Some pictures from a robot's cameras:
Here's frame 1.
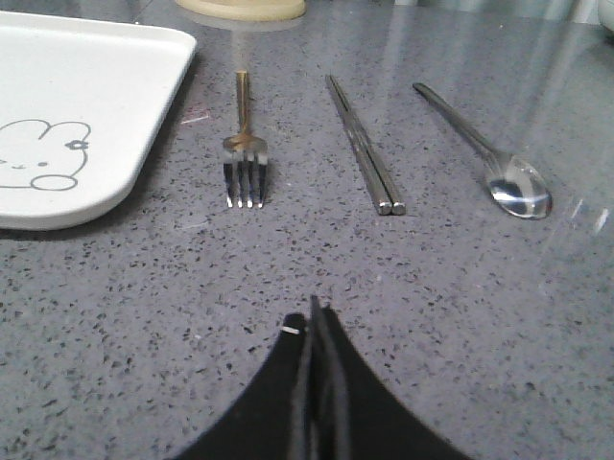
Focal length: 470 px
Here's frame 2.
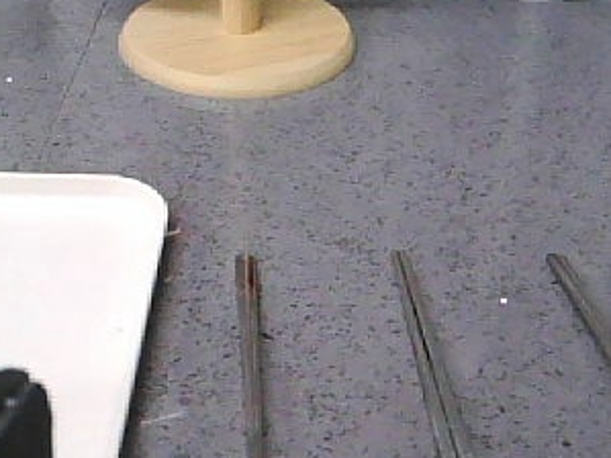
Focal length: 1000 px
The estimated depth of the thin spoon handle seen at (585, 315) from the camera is 0.435 meters.
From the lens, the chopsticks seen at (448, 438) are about 0.380 meters away.
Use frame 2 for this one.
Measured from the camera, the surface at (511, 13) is 0.695 meters away.
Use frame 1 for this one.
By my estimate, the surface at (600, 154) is 0.321 meters from the camera.
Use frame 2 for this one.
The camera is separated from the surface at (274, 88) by 0.588 meters.
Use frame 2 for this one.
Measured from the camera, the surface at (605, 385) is 0.404 meters away.
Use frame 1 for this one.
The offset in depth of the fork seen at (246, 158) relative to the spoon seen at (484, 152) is -0.067 meters.
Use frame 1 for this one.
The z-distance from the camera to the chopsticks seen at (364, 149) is 0.285 meters.
